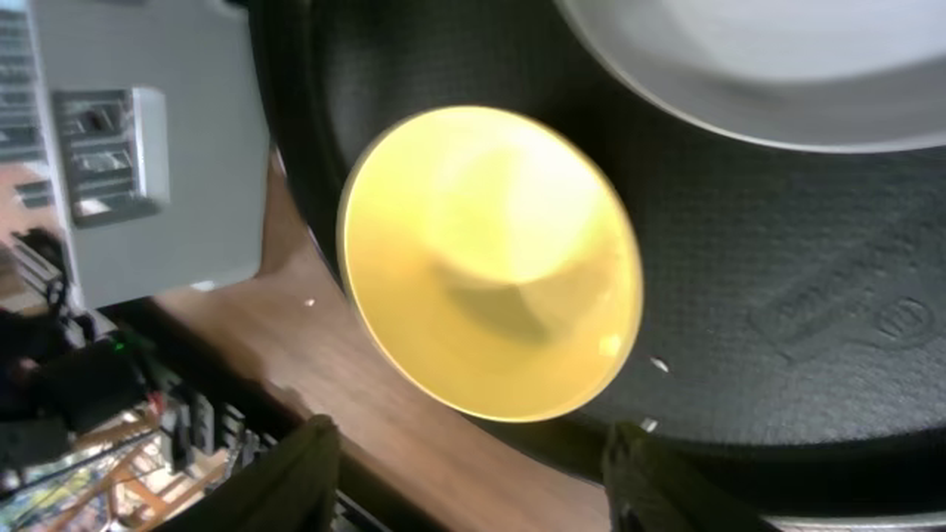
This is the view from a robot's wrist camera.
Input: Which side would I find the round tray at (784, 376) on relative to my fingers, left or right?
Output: right
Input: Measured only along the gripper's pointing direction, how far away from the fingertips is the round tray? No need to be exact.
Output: 0.08 metres
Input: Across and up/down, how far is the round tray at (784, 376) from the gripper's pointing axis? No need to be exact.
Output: right: 0.12 metres / down: 0.04 metres
